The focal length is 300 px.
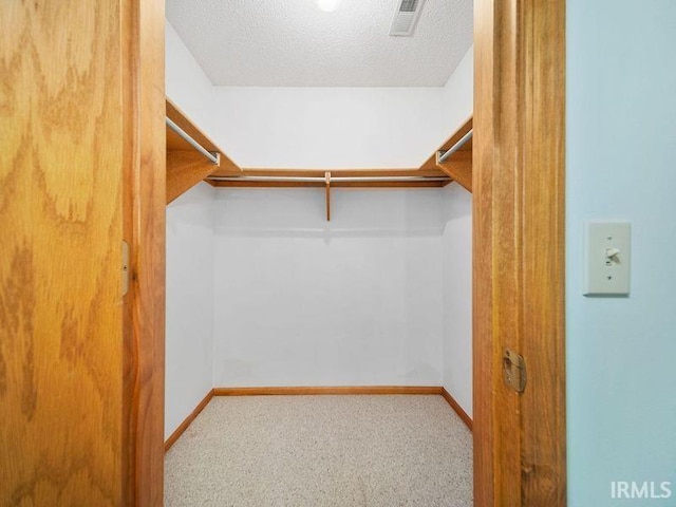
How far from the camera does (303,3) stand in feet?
5.11

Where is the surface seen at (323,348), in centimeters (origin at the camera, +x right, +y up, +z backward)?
(-12, -78, -242)

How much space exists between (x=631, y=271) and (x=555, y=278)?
4.7 inches

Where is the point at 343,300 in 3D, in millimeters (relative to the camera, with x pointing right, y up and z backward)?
(48, -388, -2438)

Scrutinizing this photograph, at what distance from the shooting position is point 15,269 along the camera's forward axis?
1.42 ft

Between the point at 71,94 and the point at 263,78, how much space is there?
2.13 metres

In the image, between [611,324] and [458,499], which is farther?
[458,499]

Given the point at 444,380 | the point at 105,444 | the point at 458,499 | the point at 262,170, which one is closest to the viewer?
the point at 105,444

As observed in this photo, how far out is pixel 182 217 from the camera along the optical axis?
1875 millimetres

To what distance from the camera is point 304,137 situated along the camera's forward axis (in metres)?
2.39

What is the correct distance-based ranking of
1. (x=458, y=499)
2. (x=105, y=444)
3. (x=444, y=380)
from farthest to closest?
(x=444, y=380)
(x=458, y=499)
(x=105, y=444)

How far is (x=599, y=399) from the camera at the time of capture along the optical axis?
451 millimetres

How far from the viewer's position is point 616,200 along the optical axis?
454 millimetres

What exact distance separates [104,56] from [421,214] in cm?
224

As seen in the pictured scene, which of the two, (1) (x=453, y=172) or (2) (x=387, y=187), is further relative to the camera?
(2) (x=387, y=187)

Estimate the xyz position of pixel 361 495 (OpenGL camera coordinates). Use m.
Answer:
(0.11, -1.17, -1.42)

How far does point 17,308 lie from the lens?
0.43 m

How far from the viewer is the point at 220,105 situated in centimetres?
235

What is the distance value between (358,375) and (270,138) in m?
2.04

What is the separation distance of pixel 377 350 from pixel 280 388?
2.76 feet

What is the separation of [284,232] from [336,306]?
0.74 meters

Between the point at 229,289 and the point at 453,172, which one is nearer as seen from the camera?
the point at 453,172

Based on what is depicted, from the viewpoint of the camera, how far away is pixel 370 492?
4.72 ft
